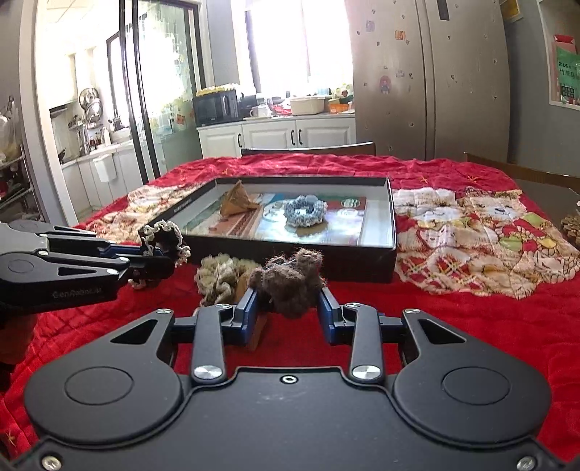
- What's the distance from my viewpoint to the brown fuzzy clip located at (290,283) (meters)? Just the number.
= 0.129
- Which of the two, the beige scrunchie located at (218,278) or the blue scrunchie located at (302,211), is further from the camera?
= blue scrunchie
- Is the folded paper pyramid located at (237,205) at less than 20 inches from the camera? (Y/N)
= Y
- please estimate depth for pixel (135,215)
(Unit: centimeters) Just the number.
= 48.7
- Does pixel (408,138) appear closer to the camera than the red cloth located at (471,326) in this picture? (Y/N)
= N
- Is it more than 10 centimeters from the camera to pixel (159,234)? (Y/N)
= Y
